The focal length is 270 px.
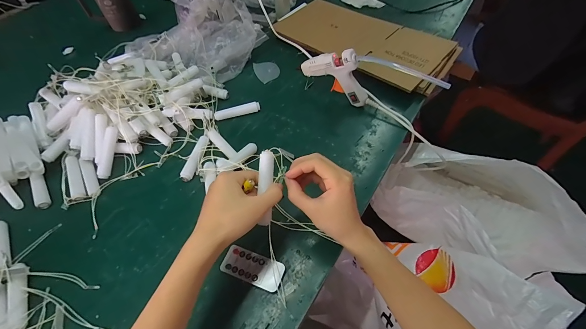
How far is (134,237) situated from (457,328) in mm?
447

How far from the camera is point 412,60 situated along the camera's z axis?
594 millimetres

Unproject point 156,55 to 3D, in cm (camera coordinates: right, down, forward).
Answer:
(-30.9, -24.6, 61.4)

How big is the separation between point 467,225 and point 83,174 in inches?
29.49

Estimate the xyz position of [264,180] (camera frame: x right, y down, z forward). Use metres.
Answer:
(-0.035, 0.019, 0.329)

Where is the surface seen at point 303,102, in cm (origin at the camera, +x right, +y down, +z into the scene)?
(2.2, -13.0, 56.6)

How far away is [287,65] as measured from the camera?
643 millimetres

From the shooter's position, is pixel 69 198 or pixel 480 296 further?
pixel 480 296

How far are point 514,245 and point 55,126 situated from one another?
1.012 meters

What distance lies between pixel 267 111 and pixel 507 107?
1.195 metres

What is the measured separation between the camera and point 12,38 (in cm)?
77.2

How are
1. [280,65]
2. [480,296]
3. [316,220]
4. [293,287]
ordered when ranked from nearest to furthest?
[316,220] < [293,287] < [480,296] < [280,65]

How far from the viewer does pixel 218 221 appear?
27.1cm

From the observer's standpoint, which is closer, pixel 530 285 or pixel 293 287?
pixel 293 287

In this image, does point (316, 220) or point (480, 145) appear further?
point (480, 145)

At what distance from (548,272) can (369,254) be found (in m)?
0.470

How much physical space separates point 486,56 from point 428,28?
0.648 metres

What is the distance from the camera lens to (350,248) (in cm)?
32.1

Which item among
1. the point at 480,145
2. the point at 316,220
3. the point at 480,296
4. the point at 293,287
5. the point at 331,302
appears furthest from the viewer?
the point at 480,145

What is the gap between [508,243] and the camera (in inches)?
26.04

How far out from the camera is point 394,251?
0.663m

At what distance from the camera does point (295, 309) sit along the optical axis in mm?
337

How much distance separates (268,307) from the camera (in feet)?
1.119
